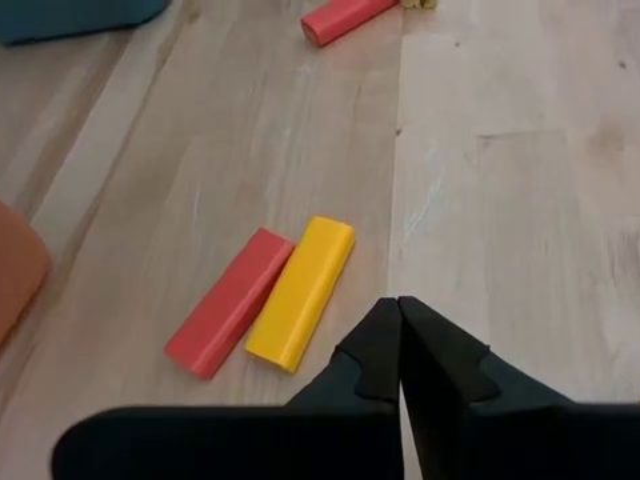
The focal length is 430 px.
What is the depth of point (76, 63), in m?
0.36
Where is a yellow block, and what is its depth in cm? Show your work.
Pixel: (291, 314)
Edge pixels: (269, 359), (333, 220)
Apparent size = √((333 - 269)² + (359 - 220)²) = 153 px
True size ≈ 7.3 cm
Distance = focal length × true size / apparent size = 430 × 7.3 / 153 = 20.5 cm
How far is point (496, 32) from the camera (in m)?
0.29
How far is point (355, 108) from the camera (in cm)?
27.5
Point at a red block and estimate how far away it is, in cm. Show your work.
Pixel: (199, 347)
Edge pixels: (185, 366), (281, 237)
Apparent size = √((281 - 185)² + (366 - 237)²) = 161 px
True size ≈ 7.5 cm
Distance = focal length × true size / apparent size = 430 × 7.5 / 161 = 20.0 cm
